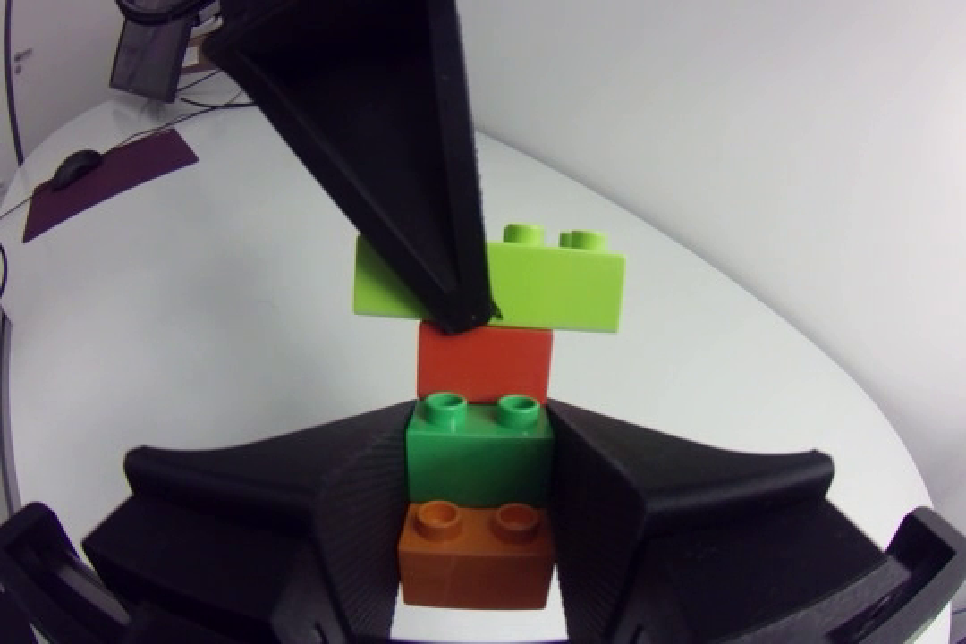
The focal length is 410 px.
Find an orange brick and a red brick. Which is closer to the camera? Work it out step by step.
Orange brick: pixel (476, 553), depth ≈ 7.0 cm
Red brick: pixel (487, 364), depth ≈ 9.5 cm
Comparison: 7.0 < 9.5
Answer: orange brick
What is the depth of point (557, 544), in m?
0.07
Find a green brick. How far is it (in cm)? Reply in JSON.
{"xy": [478, 440], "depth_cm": 8.3}
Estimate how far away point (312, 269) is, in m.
0.39
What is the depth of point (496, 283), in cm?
9.0
